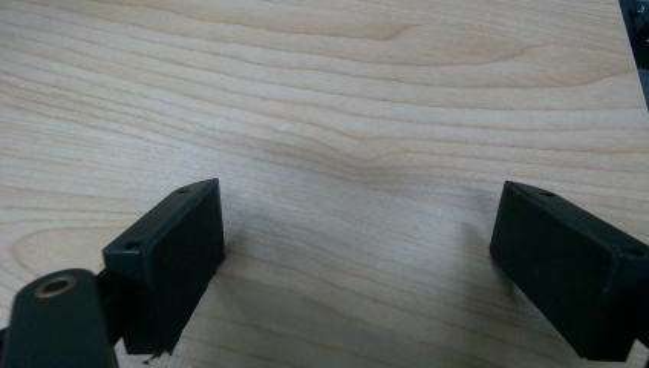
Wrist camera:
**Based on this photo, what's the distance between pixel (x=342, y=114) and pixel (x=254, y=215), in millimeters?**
That's roughly 50 millimeters.

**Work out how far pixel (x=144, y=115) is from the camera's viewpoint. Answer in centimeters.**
Estimated at 12.6 centimeters.

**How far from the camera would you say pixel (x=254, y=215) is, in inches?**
Depth: 4.2 inches.

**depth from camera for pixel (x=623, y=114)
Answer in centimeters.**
12.4 centimeters, roughly.

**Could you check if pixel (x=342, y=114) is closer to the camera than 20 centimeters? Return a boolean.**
True

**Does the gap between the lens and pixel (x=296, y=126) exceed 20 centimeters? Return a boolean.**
False

